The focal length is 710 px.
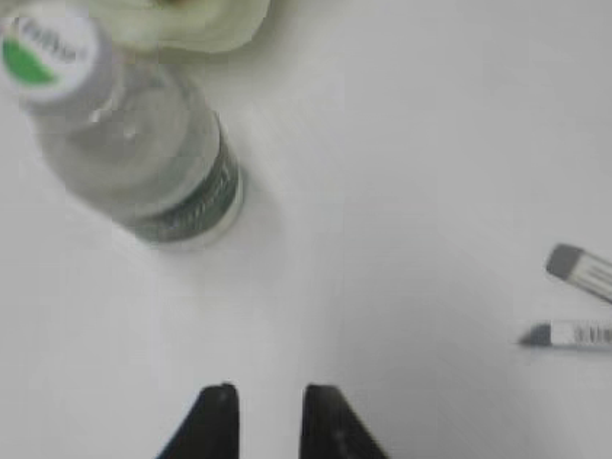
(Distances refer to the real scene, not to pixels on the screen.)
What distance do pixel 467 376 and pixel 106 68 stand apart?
8.53 inches

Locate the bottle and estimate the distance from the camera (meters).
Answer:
(128,144), 0.233 meters

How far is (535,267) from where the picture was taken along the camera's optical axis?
340 millimetres

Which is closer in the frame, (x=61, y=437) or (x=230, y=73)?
(x=61, y=437)

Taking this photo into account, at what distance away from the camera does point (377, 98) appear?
0.361 meters

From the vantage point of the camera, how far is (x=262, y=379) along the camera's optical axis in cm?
33.5

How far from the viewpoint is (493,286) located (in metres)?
0.339

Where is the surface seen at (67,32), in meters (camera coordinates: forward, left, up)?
(0.190, 0.064, 0.053)

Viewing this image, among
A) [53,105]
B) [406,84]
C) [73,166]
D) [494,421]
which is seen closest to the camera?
[53,105]

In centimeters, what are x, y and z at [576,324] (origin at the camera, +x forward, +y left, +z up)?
(32.3, -11.7, -4.2)

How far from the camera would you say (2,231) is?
35.8 cm

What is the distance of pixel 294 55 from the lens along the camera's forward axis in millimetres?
369

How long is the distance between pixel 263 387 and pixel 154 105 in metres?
0.157

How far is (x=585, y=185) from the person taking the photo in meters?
0.346

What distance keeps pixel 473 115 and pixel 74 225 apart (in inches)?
8.07

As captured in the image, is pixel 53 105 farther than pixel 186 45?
No

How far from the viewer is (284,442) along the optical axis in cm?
32.9

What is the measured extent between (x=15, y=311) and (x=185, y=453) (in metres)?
0.288
